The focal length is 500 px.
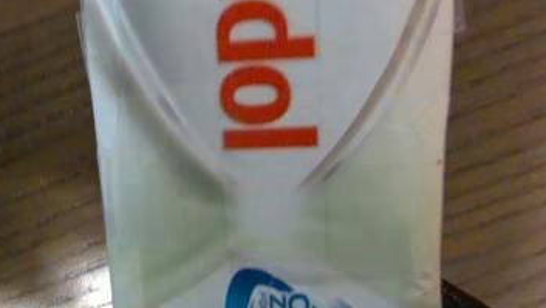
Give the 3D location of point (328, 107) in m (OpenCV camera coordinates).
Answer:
(0.007, -0.006, 0.063)

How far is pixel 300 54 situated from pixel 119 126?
25mm

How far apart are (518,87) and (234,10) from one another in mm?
60

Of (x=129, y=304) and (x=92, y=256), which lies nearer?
(x=129, y=304)

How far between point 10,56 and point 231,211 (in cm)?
5.5

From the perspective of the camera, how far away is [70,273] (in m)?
0.098

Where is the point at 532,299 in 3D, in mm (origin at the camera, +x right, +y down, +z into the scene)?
(48, 27, 106)

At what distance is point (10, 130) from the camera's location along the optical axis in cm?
9.0

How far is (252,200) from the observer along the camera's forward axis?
0.214 feet

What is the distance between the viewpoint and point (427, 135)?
66 mm

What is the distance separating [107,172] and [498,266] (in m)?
0.077

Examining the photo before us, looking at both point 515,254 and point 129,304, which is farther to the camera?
point 515,254

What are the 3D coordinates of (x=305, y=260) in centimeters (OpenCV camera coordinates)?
(0.4, 1.4, 6.8)

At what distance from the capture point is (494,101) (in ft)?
0.317

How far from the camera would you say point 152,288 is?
69mm

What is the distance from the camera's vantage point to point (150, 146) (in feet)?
0.209

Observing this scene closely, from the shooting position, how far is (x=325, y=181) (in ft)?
0.215

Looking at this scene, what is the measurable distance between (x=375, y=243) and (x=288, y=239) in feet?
0.037

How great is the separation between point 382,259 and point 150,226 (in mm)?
31

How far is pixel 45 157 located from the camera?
0.092m

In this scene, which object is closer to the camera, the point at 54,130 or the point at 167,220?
the point at 167,220
